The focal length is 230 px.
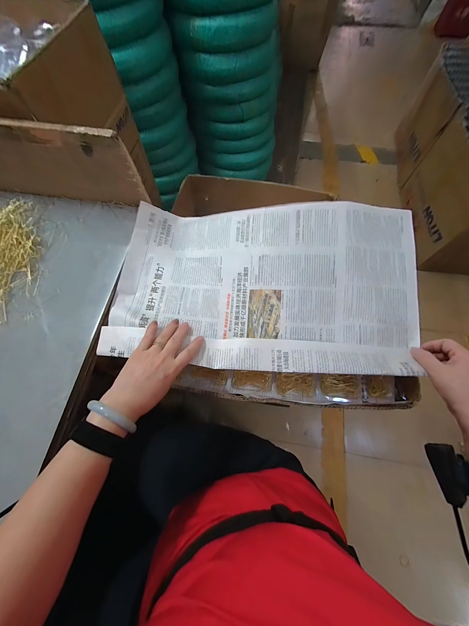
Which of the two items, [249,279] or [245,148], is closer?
[249,279]

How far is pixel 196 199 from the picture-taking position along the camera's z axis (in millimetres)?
1006

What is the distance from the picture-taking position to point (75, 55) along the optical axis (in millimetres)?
438

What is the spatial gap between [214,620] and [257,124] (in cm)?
157.2

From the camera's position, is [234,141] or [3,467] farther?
[234,141]

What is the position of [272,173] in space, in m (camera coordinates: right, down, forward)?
(0.287, -1.066, 1.738)

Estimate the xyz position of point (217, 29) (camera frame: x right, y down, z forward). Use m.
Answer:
(-0.060, -1.028, 0.825)

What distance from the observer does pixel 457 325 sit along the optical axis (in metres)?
1.296

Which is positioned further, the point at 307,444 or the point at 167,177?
the point at 167,177

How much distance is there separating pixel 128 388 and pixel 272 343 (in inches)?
8.97

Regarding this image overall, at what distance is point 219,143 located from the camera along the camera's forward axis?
1.203 m

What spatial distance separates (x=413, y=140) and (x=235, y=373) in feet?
6.730

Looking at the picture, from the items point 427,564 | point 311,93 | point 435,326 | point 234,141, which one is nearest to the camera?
point 427,564

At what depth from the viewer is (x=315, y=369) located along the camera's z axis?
365 millimetres

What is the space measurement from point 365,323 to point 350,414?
87.0 centimetres

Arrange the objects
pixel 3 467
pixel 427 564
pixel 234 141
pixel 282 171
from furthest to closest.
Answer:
pixel 282 171 → pixel 234 141 → pixel 427 564 → pixel 3 467

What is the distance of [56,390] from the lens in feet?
1.142

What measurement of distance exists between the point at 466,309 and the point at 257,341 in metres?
1.532

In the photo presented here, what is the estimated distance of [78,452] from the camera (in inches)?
9.76

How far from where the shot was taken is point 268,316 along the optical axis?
40.7 cm

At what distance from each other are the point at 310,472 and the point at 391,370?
838 millimetres

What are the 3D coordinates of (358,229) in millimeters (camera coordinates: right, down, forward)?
(222, -150, 409)

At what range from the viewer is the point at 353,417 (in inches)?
41.60
